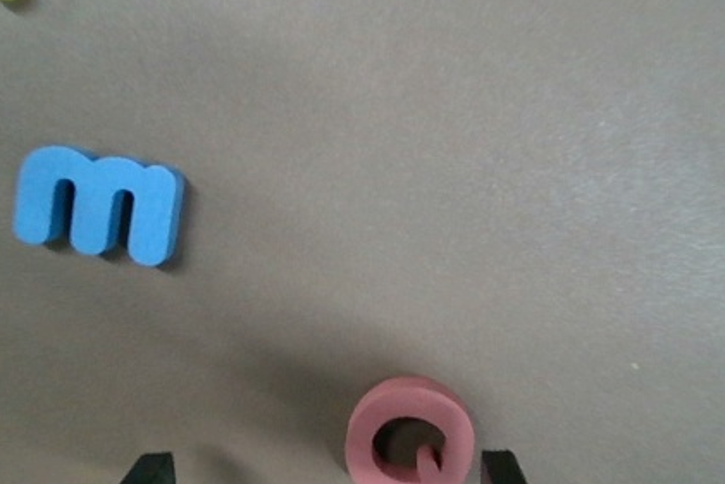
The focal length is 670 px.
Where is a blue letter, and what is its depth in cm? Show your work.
Position in the image: (102, 179)
Edge pixels: (18, 189), (178, 219)
Size in the image = √((178 − 18)² + (219 − 189)²) = 163 px
True size ≈ 3.8 cm
Depth = focal length × true size / size in the image = 670 × 3.8 / 163 = 15.6 cm
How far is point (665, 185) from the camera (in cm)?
16.5
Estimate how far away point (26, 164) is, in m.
0.154
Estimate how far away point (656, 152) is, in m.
0.164
